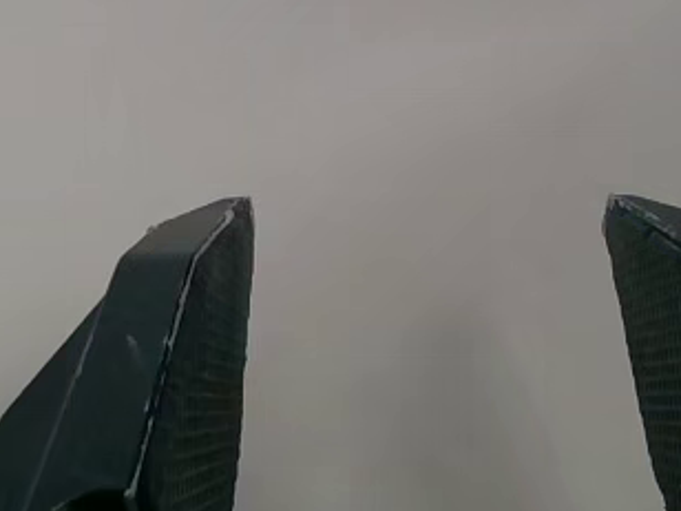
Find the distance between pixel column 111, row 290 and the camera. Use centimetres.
7.6
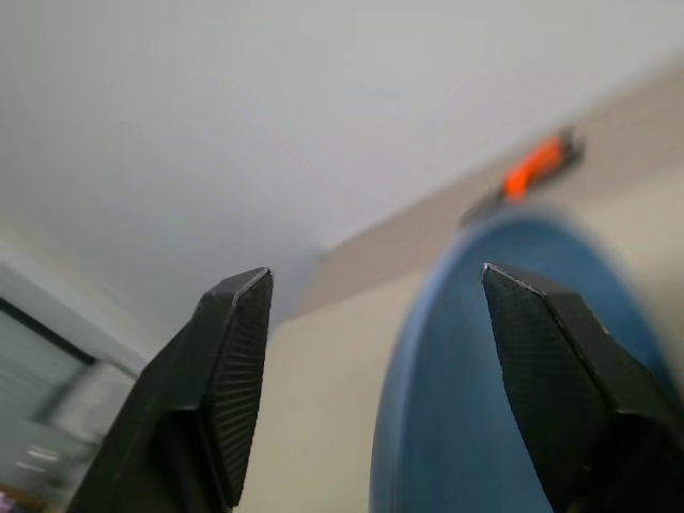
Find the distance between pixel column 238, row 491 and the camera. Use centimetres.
7.2
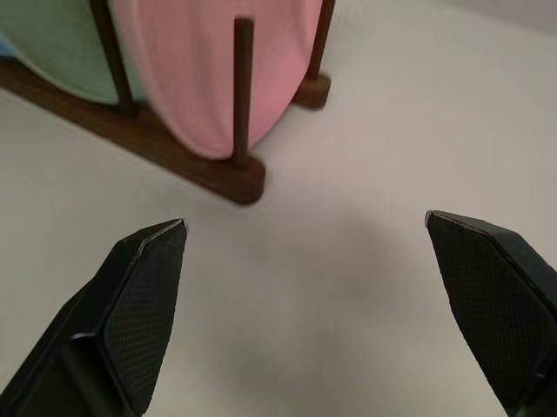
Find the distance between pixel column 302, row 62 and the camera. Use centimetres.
23.5
